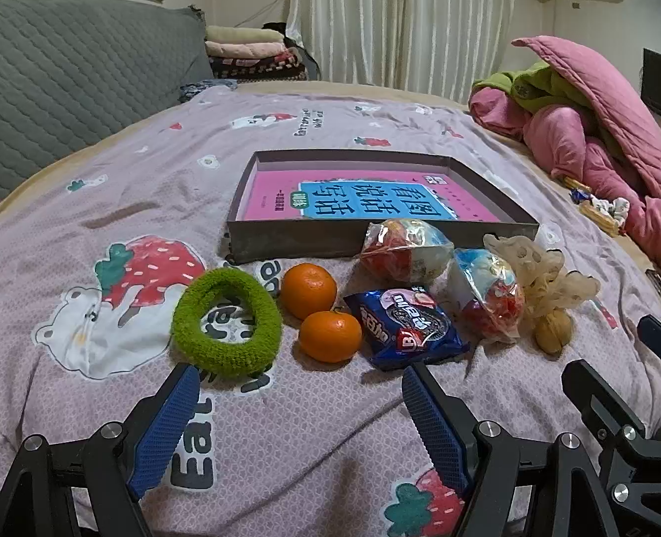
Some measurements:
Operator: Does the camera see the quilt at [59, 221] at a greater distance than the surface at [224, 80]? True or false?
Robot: false
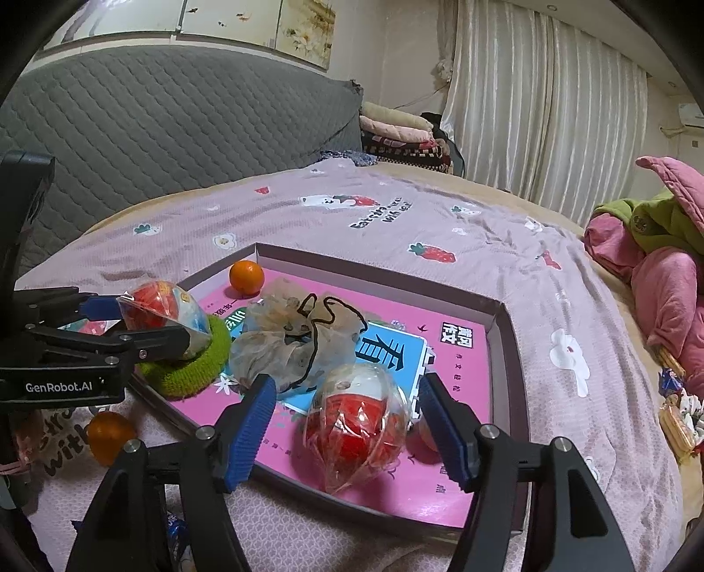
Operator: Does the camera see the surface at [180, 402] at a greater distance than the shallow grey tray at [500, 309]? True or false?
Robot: false
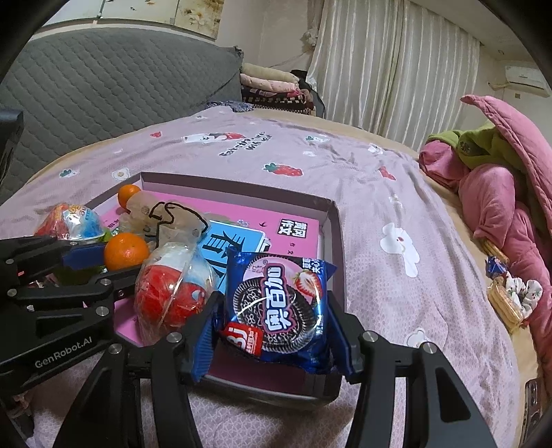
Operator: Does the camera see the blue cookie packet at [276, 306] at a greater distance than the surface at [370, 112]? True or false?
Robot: false
